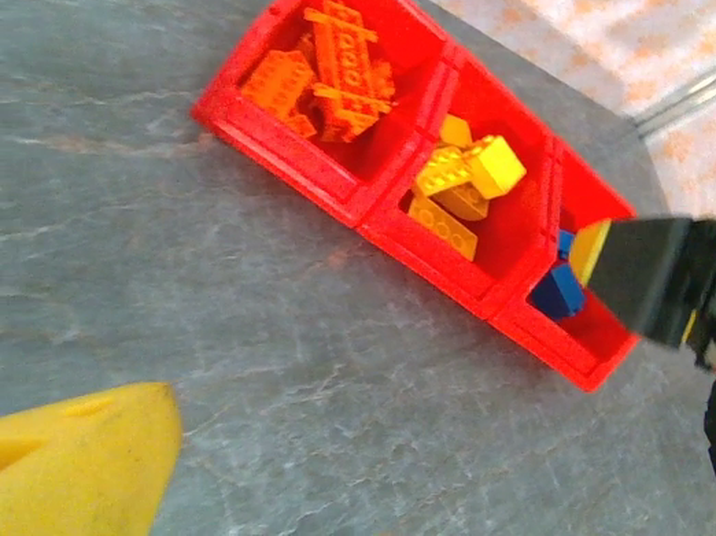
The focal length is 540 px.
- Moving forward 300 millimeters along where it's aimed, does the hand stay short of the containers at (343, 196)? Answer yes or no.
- No
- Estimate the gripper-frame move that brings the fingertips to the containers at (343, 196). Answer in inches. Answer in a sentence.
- Go 2.4 inches to the left, 2.8 inches down and 9.5 inches forward.
